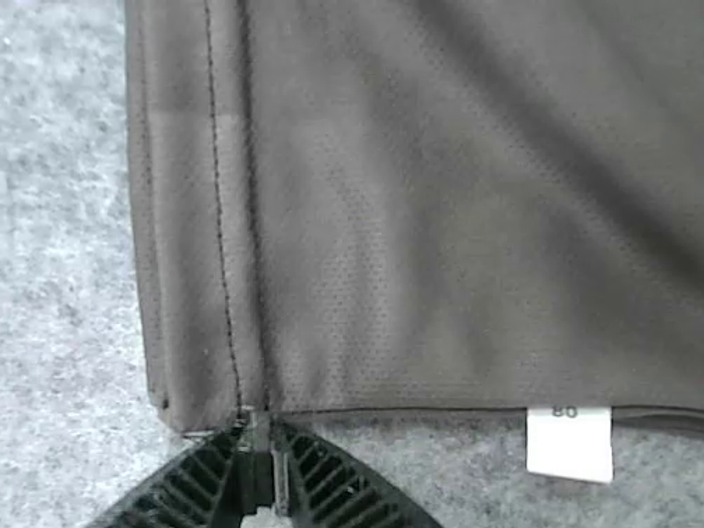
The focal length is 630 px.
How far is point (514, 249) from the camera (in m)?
0.126
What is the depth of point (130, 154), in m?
0.125
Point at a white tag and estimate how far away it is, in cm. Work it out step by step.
Position in the image: (570, 440)
Edge pixels: (527, 445), (611, 445)
Apparent span = 611 − 527 = 84 px
Actual span ≈ 1.7 cm
Depth = focal length × actual span ÷ apparent span = 630 × 1.7 ÷ 84 = 12.8 cm
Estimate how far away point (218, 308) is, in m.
0.120
